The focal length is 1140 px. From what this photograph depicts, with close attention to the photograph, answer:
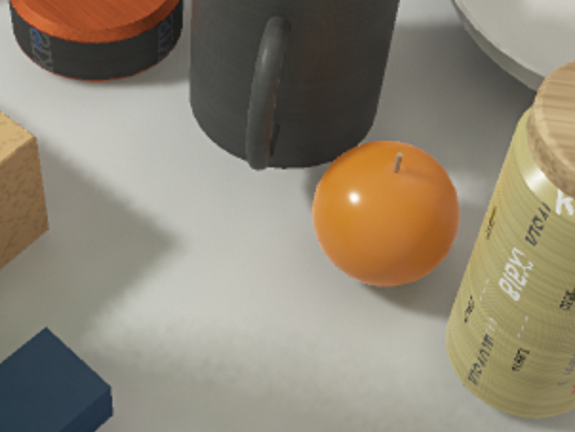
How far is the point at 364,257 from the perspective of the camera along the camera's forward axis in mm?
460

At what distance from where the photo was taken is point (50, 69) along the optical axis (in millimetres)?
546

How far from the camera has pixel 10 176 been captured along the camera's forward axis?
17.65 inches

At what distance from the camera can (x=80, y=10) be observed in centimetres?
53.1

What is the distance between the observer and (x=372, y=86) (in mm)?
511

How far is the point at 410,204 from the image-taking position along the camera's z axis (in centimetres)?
45.4

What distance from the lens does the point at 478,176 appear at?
53.5 cm

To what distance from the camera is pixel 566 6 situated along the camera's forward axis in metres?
0.604
